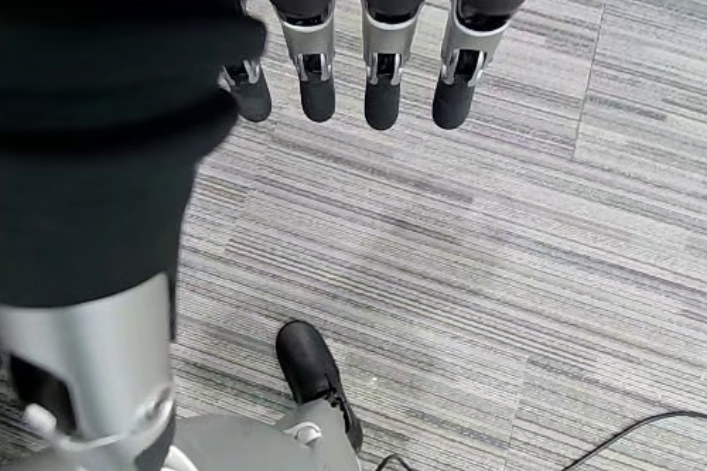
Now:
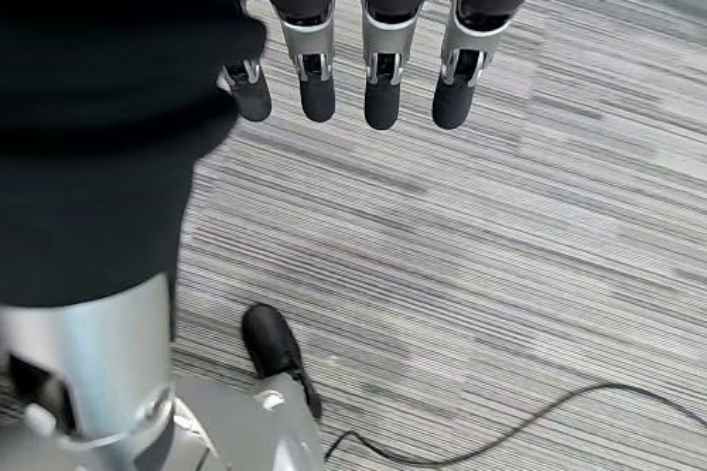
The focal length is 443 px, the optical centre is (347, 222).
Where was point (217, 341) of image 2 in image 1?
[250, 360]
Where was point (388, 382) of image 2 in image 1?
[433, 407]
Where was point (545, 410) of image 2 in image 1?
[607, 440]
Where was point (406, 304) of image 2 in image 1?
[452, 322]
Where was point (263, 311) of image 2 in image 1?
[299, 329]
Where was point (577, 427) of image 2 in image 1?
[643, 459]
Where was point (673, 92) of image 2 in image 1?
out of view
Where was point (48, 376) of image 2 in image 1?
on the gripper
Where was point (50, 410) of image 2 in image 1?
on the gripper
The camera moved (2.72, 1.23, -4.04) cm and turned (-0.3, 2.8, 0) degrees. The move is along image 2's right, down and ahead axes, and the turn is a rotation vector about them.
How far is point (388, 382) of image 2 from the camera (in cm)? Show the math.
Match in image 1: (433, 407)
Lens distortion: small
Corrected for the turn = (433, 407) rotated by (0.3, -2.8, 0) degrees = (411, 403)
Shift in x = 411 - 388 = 23 px
Pixels from centre = 411 - 347 = 64 px
Depth = (focal length · move right - pixels from centre · move ahead) / shift = (443 · 2.72 - 64 · (-4.04)) / 23 = (1204.96 - (-258.56)) / 23 = 1463.52 / 23 = 63.6 cm
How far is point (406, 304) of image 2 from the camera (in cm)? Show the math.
Match in image 1: (452, 322)
Lens distortion: small
Corrected for the turn = (452, 322) rotated by (0.3, -2.8, 0) degrees = (429, 319)
Shift in x = 429 - 406 = 23 px
Pixels from centre = 429 - 347 = 82 px
Depth = (focal length · move right - pixels from centre · move ahead) / shift = (443 · 2.72 - 82 · (-4.04)) / 23 = (1204.96 - (-331.28)) / 23 = 1536.24 / 23 = 66.8 cm
